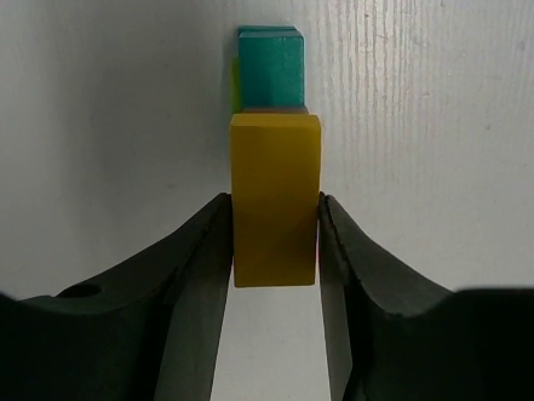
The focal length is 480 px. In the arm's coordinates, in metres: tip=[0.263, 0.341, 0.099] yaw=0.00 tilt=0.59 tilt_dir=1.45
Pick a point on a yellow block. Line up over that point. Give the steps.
Yellow block: pixel (275, 199)
Spot straight below the gripper: (275, 204)
Gap right in the picture ≈ -0.001 m
Gap up in the picture ≈ 0.004 m
Picture right, in the arm's axes = (cos(yaw), sin(yaw)) = (cos(0.00), sin(0.00)) = (1.000, 0.000)
Picture up, in the arm's axes = (-sin(yaw), cos(yaw)) = (0.000, 1.000)
Move = gap right × picture right + gap up × picture up = -0.001 × (1.000, 0.000) + 0.004 × (0.000, 1.000) = (-0.001, 0.004) m
Goal = tip + move = (0.263, 0.341) + (-0.001, 0.004) = (0.262, 0.345) m
Length of the move = √((-0.001)² + 0.004²) = 0.004 m
Lined up before the move (within 0.02 m)? 0.004 < 0.02, so yes
